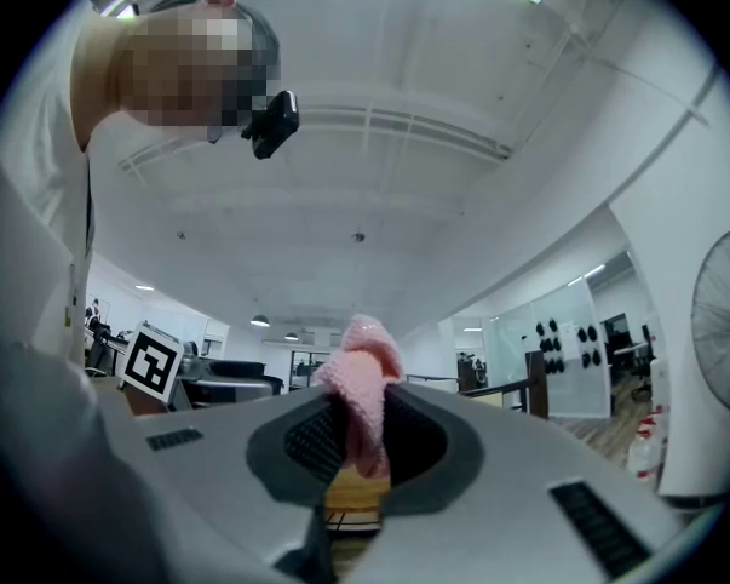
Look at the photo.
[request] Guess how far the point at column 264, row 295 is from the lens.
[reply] about 5.40 metres
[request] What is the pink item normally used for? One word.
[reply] Cleaning
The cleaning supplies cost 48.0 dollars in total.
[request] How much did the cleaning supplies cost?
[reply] 48.0 dollars
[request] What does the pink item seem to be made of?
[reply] Soft, fluffy fabric
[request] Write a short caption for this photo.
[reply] A gripper holds a pink cloth in a bright white room while a person stands beside it.
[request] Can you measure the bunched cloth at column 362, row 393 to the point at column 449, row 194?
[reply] about 3.20 metres
